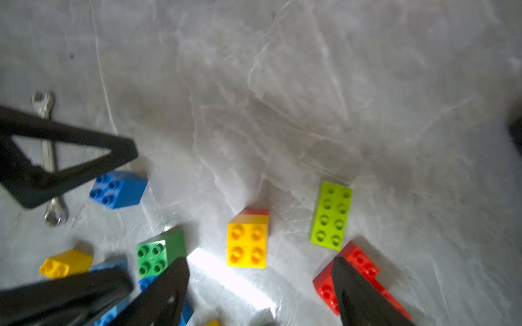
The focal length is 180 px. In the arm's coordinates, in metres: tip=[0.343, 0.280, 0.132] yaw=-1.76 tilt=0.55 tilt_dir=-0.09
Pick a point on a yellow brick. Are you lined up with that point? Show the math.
Yellow brick: pixel (247, 226)
Going straight down, the gripper lands at: (265, 236)
Offset right in the image ≈ -0.014 m
Offset up in the image ≈ 0.006 m
Image right, in the arm's axes = (cos(yaw), sin(yaw)) = (cos(-1.76), sin(-1.76)) = (-0.188, -0.982)
Image up, in the arm's axes = (-sin(yaw), cos(yaw)) = (0.982, -0.188)
Move = offset right · image right + offset up · image up = -0.014 · (-0.188, -0.982) + 0.006 · (0.982, -0.188) = (0.009, 0.013) m
Target = tip + move = (0.343, 0.280) + (0.009, 0.013) = (0.352, 0.293) m
Length of the move = √(0.009² + 0.013²) = 0.016 m
Lined up (within 0.02 m)? 0.016 < 0.02, so yes
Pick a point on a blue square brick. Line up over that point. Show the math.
Blue square brick: pixel (118, 188)
Going straight down, the gripper lands at: (265, 236)
Offset right in the image ≈ -0.161 m
Offset up in the image ≈ 0.031 m
Image right, in the arm's axes = (cos(yaw), sin(yaw)) = (cos(-1.76), sin(-1.76)) = (-0.188, -0.982)
Image up, in the arm's axes = (-sin(yaw), cos(yaw)) = (0.982, -0.188)
Move = offset right · image right + offset up · image up = -0.161 · (-0.188, -0.982) + 0.031 · (0.982, -0.188) = (0.061, 0.152) m
Target = tip + move = (0.343, 0.280) + (0.061, 0.152) = (0.404, 0.432) m
Length of the move = √(0.061² + 0.152²) = 0.164 m
Already lined up (within 0.02 m)? 0.164 ≥ 0.02, so no
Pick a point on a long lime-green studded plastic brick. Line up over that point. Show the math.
Long lime-green studded plastic brick: pixel (334, 200)
Going straight down, the gripper lands at: (265, 236)
Offset right in the image ≈ 0.073 m
Offset up in the image ≈ 0.021 m
Image right, in the arm's axes = (cos(yaw), sin(yaw)) = (cos(-1.76), sin(-1.76)) = (-0.188, -0.982)
Image up, in the arm's axes = (-sin(yaw), cos(yaw)) = (0.982, -0.188)
Move = offset right · image right + offset up · image up = 0.073 · (-0.188, -0.982) + 0.021 · (0.982, -0.188) = (0.007, -0.076) m
Target = tip + move = (0.343, 0.280) + (0.007, -0.076) = (0.350, 0.204) m
Length of the move = √(0.007² + (-0.076)²) = 0.076 m
Already lined up (within 0.02 m)? 0.076 ≥ 0.02, so no
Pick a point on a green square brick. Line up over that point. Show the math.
Green square brick: pixel (158, 251)
Going straight down, the gripper lands at: (265, 236)
Offset right in the image ≈ -0.111 m
Offset up in the image ≈ -0.028 m
Image right, in the arm's axes = (cos(yaw), sin(yaw)) = (cos(-1.76), sin(-1.76)) = (-0.188, -0.982)
Image up, in the arm's axes = (-sin(yaw), cos(yaw)) = (0.982, -0.188)
Move = offset right · image right + offset up · image up = -0.111 · (-0.188, -0.982) + (-0.028) · (0.982, -0.188) = (-0.007, 0.114) m
Target = tip + move = (0.343, 0.280) + (-0.007, 0.114) = (0.336, 0.394) m
Length of the move = √((-0.007)² + 0.114²) = 0.114 m
Already lined up (within 0.02 m)? 0.114 ≥ 0.02, so no
